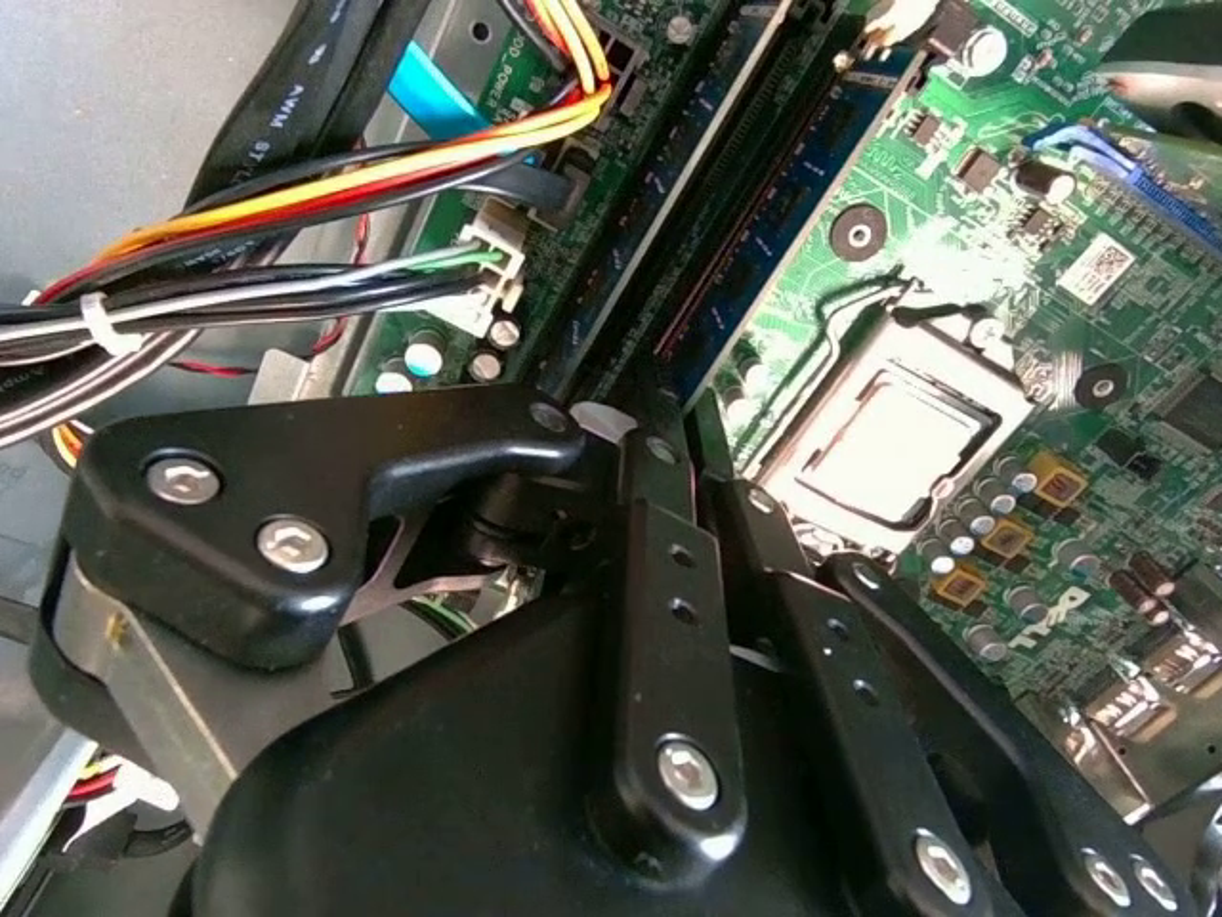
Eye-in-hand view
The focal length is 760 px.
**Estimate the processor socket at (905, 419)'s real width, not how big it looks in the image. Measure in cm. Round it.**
5 cm

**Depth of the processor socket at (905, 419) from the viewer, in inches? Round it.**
7 in

